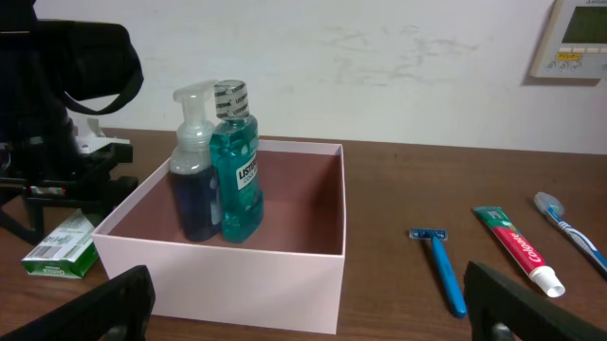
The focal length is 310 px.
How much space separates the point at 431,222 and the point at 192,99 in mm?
323

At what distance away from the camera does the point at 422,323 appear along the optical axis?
270 millimetres

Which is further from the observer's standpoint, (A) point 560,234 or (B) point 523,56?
(B) point 523,56

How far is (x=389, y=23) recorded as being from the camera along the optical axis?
20.42 inches

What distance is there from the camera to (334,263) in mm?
215

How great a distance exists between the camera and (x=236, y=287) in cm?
23.7

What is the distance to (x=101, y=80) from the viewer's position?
0.28 meters

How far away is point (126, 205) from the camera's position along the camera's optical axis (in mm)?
267

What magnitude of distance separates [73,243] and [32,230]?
6.3 cm

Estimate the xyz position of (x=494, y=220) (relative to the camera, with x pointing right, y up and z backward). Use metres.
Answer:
(0.241, -0.063, -0.380)

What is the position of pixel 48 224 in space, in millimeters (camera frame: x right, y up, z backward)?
(-316, -70, -383)

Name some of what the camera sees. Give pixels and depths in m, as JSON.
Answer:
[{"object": "pale control panel", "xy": [571, 39], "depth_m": 0.486}]

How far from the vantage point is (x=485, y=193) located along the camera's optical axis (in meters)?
0.46

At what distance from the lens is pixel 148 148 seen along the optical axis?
583 millimetres

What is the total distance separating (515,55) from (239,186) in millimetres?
522

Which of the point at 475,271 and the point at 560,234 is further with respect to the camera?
the point at 560,234

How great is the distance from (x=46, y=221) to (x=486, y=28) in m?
0.71
